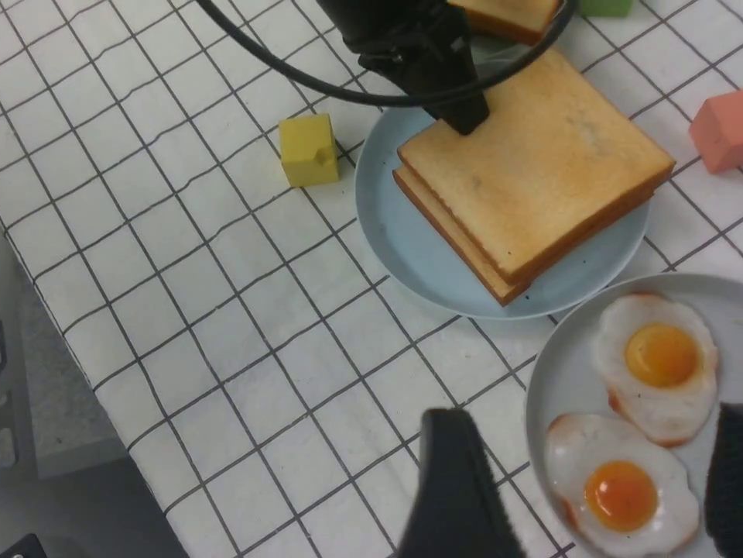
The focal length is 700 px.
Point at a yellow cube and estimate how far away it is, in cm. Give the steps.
Pixel: (309, 163)
Endpoints: (303, 117), (313, 185)
Size in pixels = sqrt((313 - 303)^2 + (185 - 117)^2) = 69 px
True size: about 4.6 cm
Distance from the camera = focal length * true size / size in pixels = 700 * 4.6 / 69 = 46.7 cm
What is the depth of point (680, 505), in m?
0.386
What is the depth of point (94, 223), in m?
0.517
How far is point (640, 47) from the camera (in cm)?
49.8
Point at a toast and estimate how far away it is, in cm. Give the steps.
Pixel: (526, 179)
Endpoints: (454, 219), (613, 107)
Size in pixels = sqrt((613 - 454)^2 + (219 - 107)^2) = 194 px
True size: about 11.7 cm
Distance from the camera = focal length * true size / size in pixels = 700 * 11.7 / 194 = 42.2 cm
